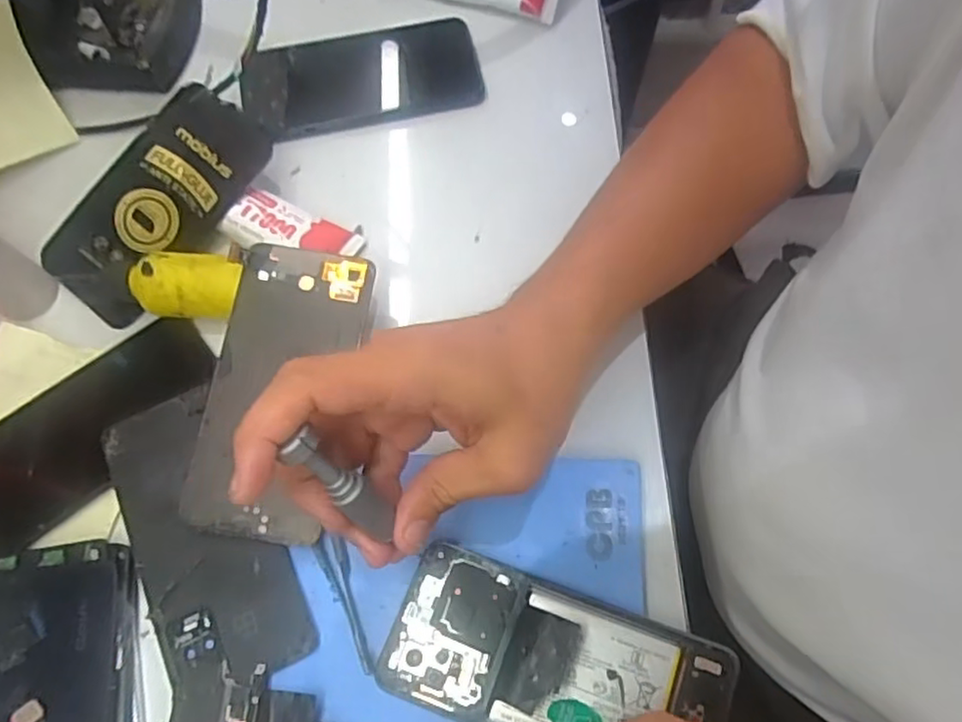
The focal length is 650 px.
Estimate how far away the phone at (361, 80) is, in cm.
44.4
